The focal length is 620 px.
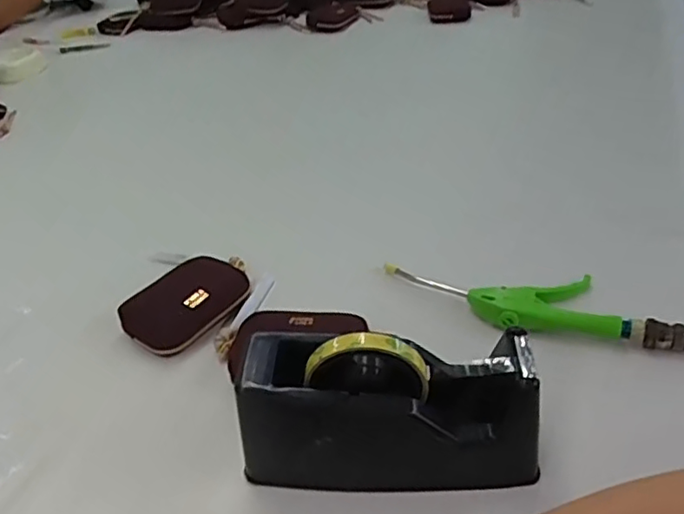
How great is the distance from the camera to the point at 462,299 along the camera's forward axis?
566mm

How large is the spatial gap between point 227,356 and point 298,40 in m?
0.80

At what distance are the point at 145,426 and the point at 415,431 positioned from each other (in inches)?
8.68

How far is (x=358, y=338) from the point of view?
1.309 feet

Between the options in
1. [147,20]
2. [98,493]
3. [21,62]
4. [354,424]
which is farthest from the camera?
[147,20]

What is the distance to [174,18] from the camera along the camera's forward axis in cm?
121.6

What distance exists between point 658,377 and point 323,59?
88.3 centimetres

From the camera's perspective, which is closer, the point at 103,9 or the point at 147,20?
the point at 147,20

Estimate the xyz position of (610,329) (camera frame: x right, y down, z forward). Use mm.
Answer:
(224, 61, 522)

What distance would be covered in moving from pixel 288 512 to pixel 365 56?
3.112ft

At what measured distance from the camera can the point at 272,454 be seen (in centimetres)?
42.3

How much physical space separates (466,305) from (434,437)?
0.604ft

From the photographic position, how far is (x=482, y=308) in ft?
1.80

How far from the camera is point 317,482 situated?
1.418 ft

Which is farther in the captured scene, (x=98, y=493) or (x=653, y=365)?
(x=653, y=365)

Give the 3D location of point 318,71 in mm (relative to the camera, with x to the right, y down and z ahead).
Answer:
(-47, -362, 1221)

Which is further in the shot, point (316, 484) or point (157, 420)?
point (157, 420)

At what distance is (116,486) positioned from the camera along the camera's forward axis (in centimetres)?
44.8

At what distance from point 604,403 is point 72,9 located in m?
1.40

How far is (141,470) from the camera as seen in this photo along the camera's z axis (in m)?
0.46

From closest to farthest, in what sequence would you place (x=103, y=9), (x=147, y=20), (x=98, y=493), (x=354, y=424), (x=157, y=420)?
1. (x=354, y=424)
2. (x=98, y=493)
3. (x=157, y=420)
4. (x=147, y=20)
5. (x=103, y=9)

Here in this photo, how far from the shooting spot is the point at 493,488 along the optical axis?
1.406 ft

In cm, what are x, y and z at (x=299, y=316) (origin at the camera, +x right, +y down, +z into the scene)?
(-3.7, 5.2, 54.2)
